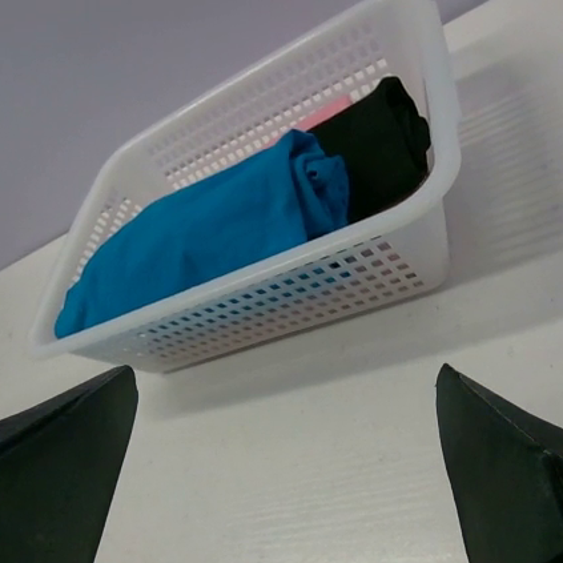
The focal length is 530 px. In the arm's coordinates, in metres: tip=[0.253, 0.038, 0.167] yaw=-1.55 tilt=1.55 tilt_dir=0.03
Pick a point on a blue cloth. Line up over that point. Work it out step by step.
Blue cloth: pixel (281, 198)
Going straight down, the gripper lands at: (473, 530)
Gap right in the picture: about -0.047 m
Gap up in the picture: about 0.172 m
Picture right, in the arm's axes = (cos(yaw), sin(yaw)) = (cos(-1.55), sin(-1.55)) = (0.021, -1.000)
Picture up, in the arm's axes = (-sin(yaw), cos(yaw)) = (1.000, 0.021)
Move = gap right * picture right + gap up * picture up = -0.047 * (0.021, -1.000) + 0.172 * (1.000, 0.021) = (0.171, 0.051) m
Target = tip + move = (0.253, 0.038) + (0.171, 0.051) = (0.424, 0.089) m
Length of the move = sqrt(0.171^2 + 0.051^2) = 0.178 m
Already lined up (within 0.02 m)? 0.178 >= 0.02, so no
